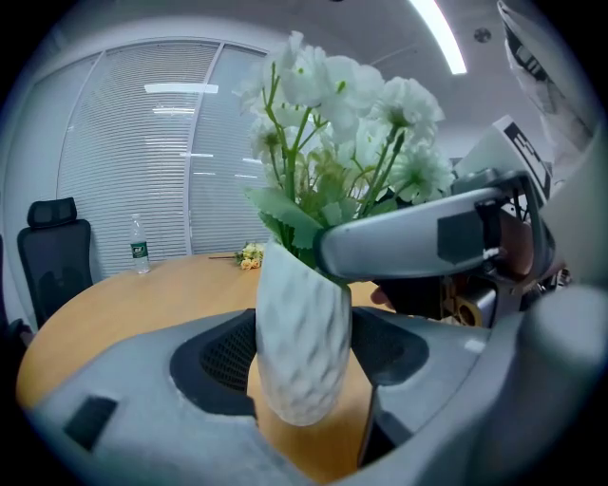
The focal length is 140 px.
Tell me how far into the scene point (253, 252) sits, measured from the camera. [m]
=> 0.569 m
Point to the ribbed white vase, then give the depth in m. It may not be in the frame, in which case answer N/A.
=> (302, 341), 0.064 m
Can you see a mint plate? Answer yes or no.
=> No
